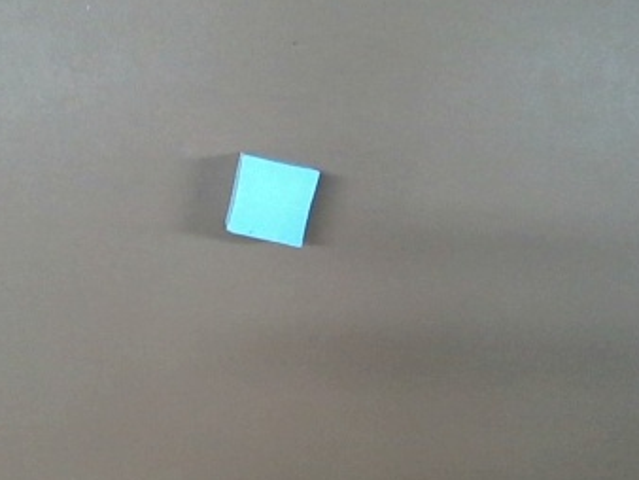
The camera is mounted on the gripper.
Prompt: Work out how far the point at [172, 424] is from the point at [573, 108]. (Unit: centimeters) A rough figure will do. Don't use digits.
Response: forty-three centimetres

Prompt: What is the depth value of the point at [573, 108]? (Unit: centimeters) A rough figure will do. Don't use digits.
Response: sixty-four centimetres

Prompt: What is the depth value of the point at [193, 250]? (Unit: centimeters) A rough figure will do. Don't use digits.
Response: sixty-two centimetres

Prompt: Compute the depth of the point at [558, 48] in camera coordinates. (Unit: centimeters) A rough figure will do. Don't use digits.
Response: sixty-three centimetres

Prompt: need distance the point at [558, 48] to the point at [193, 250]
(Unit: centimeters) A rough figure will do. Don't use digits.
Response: thirty-four centimetres

